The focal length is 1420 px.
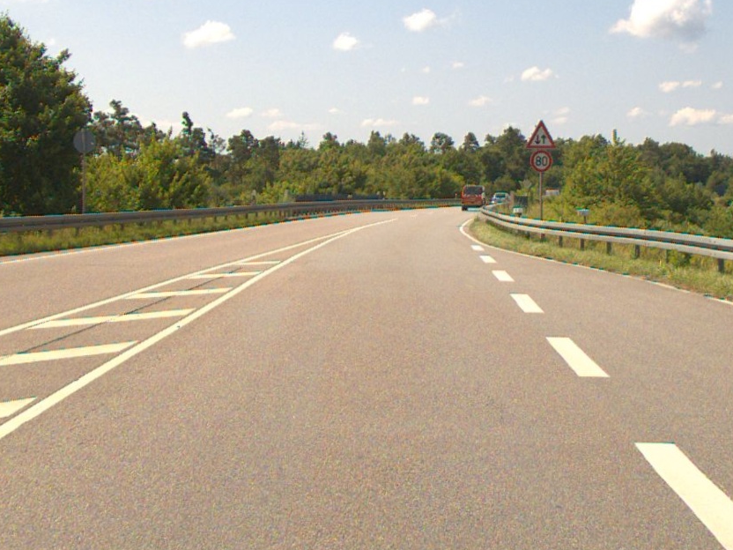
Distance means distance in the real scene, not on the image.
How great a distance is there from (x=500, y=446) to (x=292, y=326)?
7.39m

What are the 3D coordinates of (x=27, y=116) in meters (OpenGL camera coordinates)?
(-10.04, 4.49, -42.60)

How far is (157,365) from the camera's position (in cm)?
1219

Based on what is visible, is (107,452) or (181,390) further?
(181,390)

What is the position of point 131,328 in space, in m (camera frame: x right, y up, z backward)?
(-2.48, -0.53, -15.27)

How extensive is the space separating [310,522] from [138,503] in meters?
0.91

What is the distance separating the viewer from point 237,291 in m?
20.6

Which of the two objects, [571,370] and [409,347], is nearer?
[571,370]

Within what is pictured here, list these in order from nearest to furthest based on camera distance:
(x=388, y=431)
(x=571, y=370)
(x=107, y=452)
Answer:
(x=107, y=452)
(x=388, y=431)
(x=571, y=370)

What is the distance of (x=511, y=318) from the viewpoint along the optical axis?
1674cm

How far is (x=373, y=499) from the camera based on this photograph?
709cm

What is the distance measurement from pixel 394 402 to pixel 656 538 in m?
4.02

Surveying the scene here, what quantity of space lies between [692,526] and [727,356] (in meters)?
6.89

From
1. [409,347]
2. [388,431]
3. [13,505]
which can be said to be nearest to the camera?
[13,505]

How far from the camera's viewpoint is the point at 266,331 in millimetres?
15107

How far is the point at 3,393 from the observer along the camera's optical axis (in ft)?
34.5

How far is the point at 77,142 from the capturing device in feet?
144

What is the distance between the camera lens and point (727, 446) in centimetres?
854

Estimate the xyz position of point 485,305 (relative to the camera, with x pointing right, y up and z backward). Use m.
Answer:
(1.56, -0.38, -18.55)

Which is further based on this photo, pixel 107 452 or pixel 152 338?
pixel 152 338

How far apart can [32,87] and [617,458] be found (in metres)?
37.3

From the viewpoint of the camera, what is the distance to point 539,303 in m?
18.9

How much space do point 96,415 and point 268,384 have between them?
1.90m
